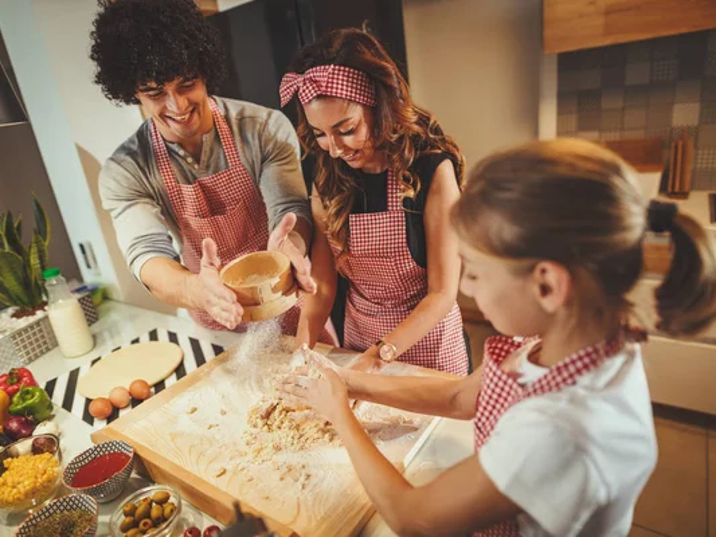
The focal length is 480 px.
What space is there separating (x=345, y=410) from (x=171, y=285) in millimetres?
741

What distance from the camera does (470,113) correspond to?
3.27 m

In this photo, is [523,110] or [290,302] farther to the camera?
[523,110]

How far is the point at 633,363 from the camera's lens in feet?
2.31

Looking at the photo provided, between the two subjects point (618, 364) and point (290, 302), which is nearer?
point (618, 364)

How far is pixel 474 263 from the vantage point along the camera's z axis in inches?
28.5

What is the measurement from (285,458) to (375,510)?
24 cm

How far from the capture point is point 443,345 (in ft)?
5.27

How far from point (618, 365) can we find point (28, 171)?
113 inches

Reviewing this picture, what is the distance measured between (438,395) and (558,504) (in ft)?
1.64

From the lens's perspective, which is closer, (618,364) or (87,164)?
(618,364)

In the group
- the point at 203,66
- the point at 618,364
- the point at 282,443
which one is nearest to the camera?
the point at 618,364

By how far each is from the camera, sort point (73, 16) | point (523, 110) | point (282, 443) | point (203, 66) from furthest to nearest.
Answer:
point (523, 110), point (73, 16), point (203, 66), point (282, 443)

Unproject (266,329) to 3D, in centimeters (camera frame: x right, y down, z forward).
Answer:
(-32, 21, 168)

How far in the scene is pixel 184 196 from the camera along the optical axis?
5.52 feet

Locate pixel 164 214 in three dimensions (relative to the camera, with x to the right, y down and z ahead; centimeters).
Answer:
(-71, -20, 175)

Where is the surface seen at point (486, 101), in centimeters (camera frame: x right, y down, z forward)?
(84, -110, 317)

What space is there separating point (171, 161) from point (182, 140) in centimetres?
8

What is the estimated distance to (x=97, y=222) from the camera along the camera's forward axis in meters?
2.34

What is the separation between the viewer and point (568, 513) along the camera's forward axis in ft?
2.04

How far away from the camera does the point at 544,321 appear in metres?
0.73

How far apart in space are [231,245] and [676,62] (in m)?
2.45

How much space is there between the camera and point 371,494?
841mm
